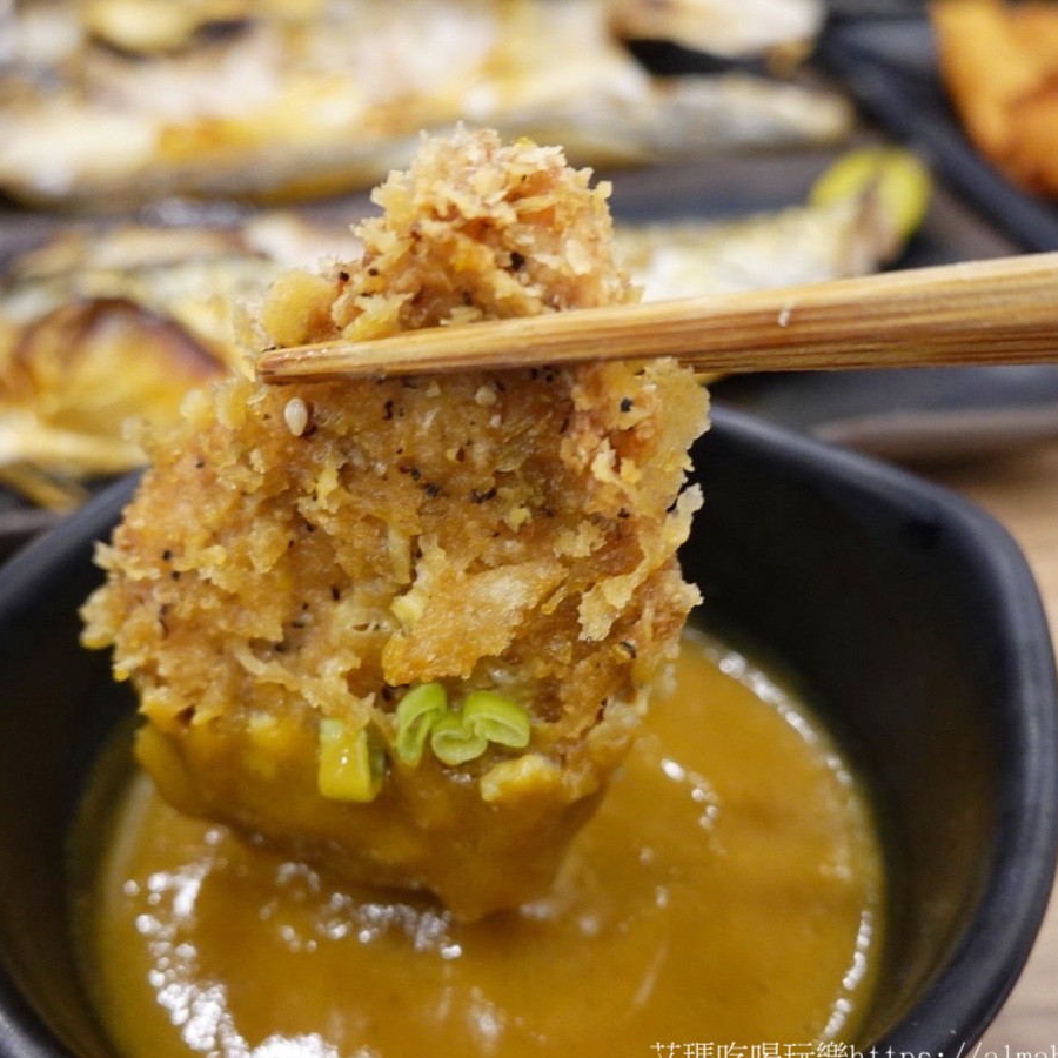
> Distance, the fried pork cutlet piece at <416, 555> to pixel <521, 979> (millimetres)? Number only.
45
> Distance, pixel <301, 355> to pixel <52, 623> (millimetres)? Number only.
49
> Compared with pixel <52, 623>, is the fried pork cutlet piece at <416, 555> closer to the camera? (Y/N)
Y
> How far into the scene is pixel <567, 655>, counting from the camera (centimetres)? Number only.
13.2
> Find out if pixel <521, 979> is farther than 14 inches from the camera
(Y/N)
N
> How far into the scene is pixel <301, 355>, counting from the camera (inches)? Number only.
4.9
